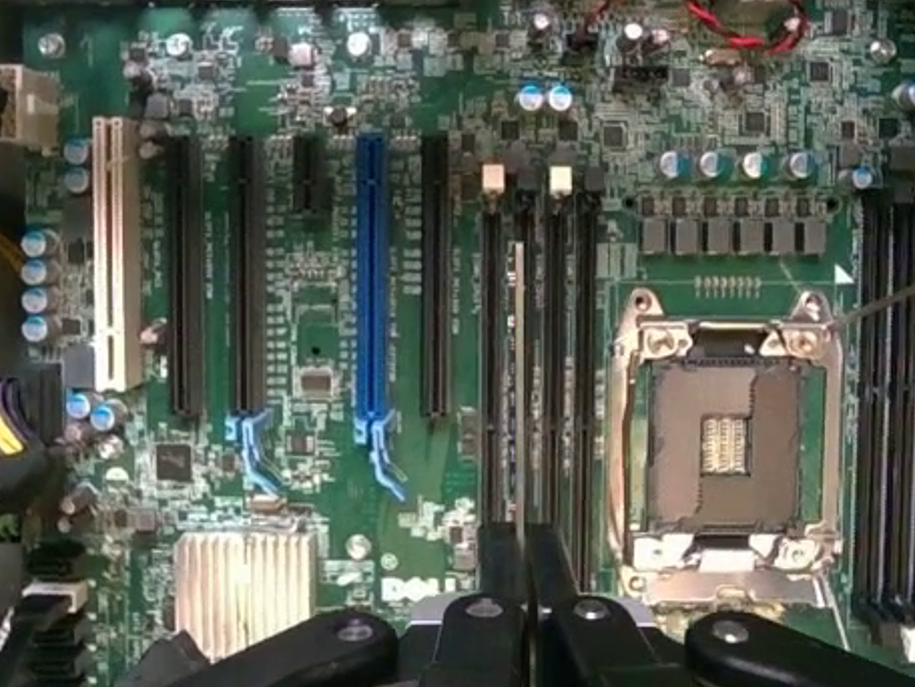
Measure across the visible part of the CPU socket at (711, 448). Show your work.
Physical size ≈ 7.8 cm
Endpoints: (606, 448), (841, 448)
Size in the image = 841 − 606 = 235 px
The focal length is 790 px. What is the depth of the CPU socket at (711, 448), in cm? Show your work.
Depth = focal length × physical size ÷ size in the image = 790 × 7.8 ÷ 235 = 26.2 cm
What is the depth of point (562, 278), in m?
0.259
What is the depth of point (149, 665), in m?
0.213
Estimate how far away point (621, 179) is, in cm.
25.9
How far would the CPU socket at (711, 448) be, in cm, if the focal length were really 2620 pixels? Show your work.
Depth = focal length × physical size ÷ size in the image = 2620 × 7.8 ÷ 235 = 87.0 cm
